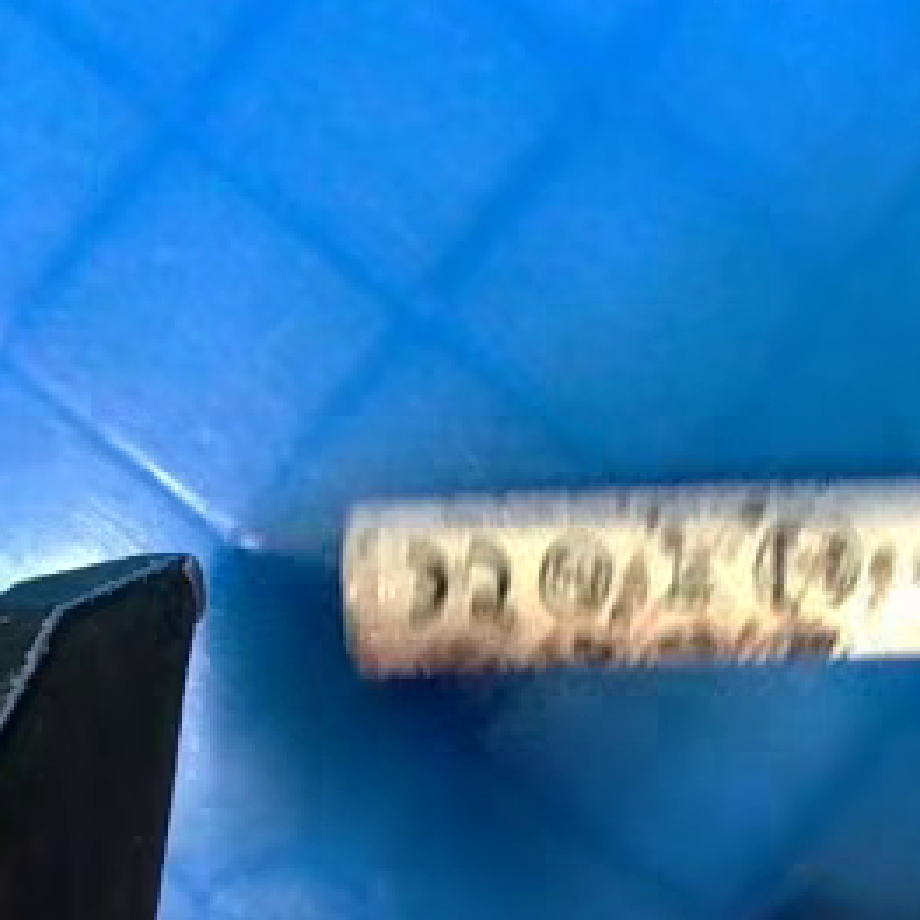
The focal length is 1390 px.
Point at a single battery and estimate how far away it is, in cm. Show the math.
Position in the image: (652, 578)
Edges: (652, 487), (658, 665)
Size in pixels = √((658 - 652)² + (665 - 487)²) = 178 px
True size ≈ 1.3 cm
Depth = focal length · true size / size in pixels = 1390 · 1.3 / 178 = 10.2 cm
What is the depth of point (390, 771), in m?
0.11
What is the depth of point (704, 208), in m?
0.11
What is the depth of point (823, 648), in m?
0.10
